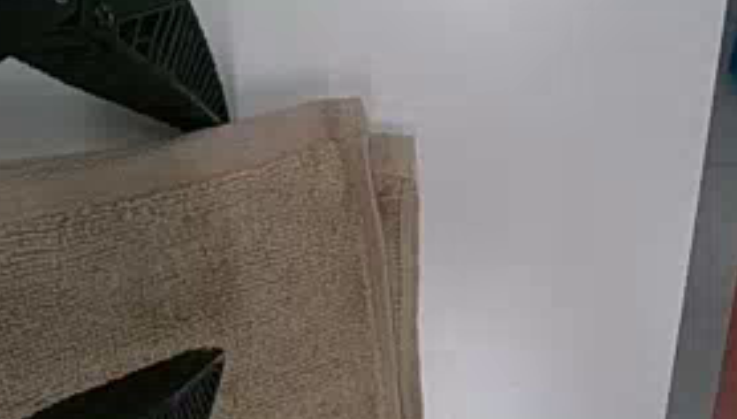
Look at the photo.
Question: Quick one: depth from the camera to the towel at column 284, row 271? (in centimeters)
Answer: Roughly 22.1 cm from the viewpoint.

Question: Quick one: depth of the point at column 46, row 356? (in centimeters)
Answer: Roughly 19.1 cm from the viewpoint.

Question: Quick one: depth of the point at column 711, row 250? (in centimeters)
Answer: Roughly 171.1 cm from the viewpoint.

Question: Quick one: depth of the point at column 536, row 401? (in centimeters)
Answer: Roughly 29.6 cm from the viewpoint.

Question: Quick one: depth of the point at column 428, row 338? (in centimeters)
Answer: Roughly 25.6 cm from the viewpoint.

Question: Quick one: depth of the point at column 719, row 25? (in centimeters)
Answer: Roughly 30.0 cm from the viewpoint.

